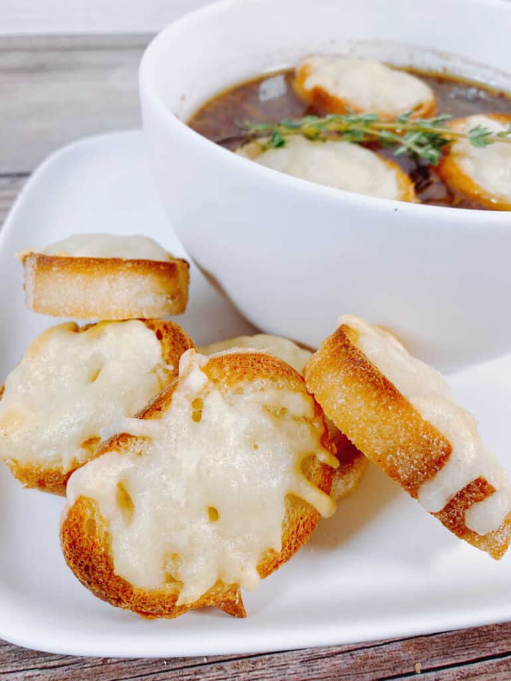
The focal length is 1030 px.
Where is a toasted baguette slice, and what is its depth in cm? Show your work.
Position in the image: (201, 489)
Edge pixels: (91, 589), (306, 391)
Span in the image = √((306 - 91)² + (589 - 391)²) = 292 px
True span ≈ 6.8 cm
Distance from the camera = focal length · true span / span in the image = 1030 · 6.8 / 292 = 24.0 cm
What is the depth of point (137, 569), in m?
0.234
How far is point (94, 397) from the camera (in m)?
0.266
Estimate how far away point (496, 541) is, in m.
0.247
